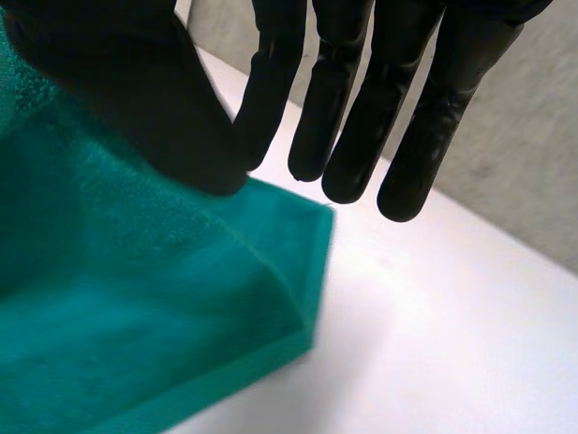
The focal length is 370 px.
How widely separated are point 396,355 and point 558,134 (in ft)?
1.59

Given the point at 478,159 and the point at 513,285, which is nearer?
the point at 513,285

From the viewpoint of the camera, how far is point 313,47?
0.76 meters

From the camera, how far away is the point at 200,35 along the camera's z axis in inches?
36.74

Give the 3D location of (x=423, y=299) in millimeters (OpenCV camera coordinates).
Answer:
(142, 87, 391)

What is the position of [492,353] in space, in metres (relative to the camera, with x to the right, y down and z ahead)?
(0.187, 0.126, 0.339)

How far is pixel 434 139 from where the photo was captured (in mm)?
116

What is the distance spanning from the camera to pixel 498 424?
0.27m

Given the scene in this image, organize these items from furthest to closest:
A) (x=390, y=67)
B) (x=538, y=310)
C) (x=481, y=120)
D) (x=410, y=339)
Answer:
(x=481, y=120)
(x=538, y=310)
(x=410, y=339)
(x=390, y=67)

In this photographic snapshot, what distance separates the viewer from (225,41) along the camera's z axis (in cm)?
89.0

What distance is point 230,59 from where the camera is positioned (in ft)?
2.93

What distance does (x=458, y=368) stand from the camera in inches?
12.14

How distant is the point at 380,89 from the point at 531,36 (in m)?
0.59

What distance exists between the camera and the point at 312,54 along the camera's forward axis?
76.7 centimetres

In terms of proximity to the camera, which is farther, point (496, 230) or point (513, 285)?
point (496, 230)

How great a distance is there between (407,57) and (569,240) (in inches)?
25.04

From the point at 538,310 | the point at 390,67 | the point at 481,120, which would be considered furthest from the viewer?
the point at 481,120

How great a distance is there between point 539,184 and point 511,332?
0.33m

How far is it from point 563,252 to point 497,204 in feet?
0.41

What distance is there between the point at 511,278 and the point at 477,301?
118mm

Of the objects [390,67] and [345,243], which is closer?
[390,67]

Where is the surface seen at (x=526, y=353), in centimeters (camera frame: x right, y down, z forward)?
(23.0, 13.3, 35.8)

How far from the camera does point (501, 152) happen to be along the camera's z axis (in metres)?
0.62
